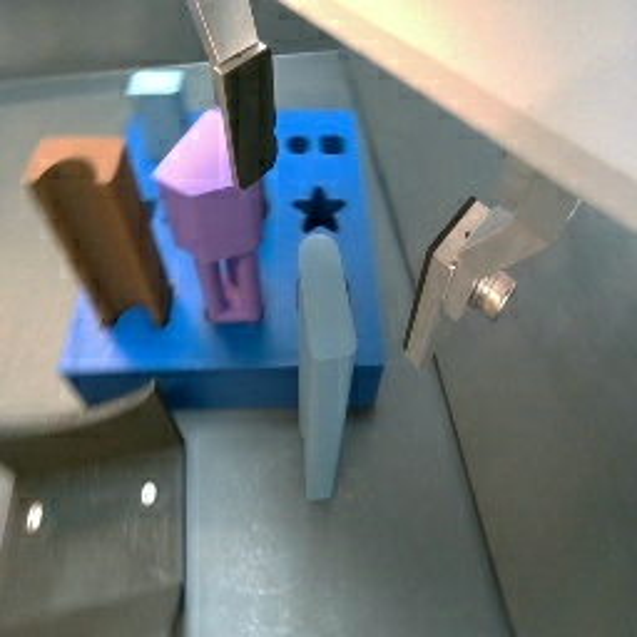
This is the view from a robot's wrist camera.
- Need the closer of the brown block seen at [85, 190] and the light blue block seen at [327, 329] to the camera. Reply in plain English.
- Between the light blue block seen at [327, 329] and the brown block seen at [85, 190], the nearer to the camera turns out to be the light blue block.
